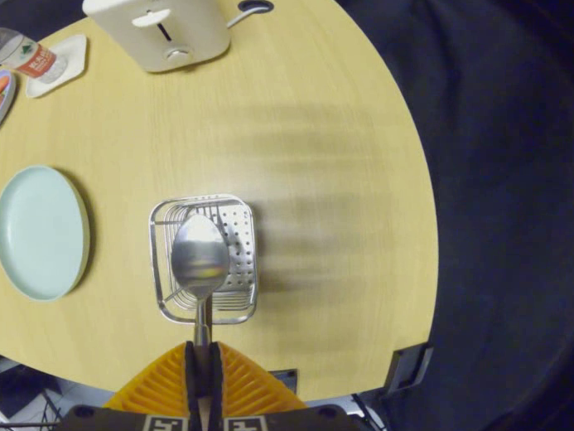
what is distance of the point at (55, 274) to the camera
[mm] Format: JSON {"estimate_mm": 251}
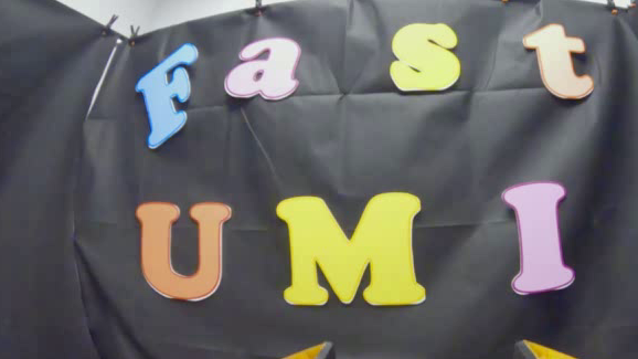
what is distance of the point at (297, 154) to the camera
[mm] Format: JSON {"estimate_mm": 918}
